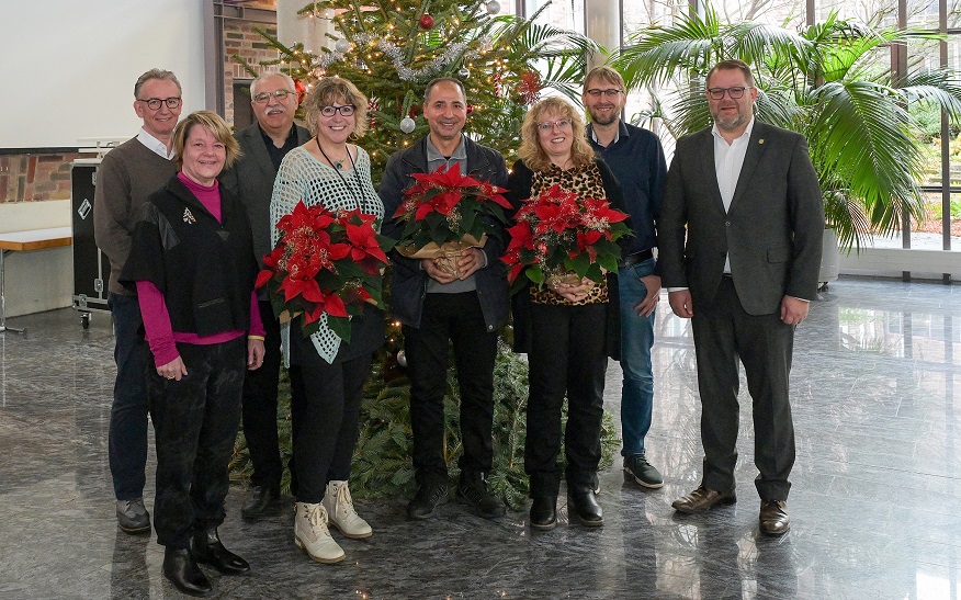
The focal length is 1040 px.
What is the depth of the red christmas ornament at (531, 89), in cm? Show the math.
Edge pixels: (530, 69), (530, 104)
True size ≈ 16.5 cm
Apparent size = 104 - 69 = 35 px
Distance from the camera = focal length × true size / apparent size = 1040 × 16.5 / 35 = 490.3 cm
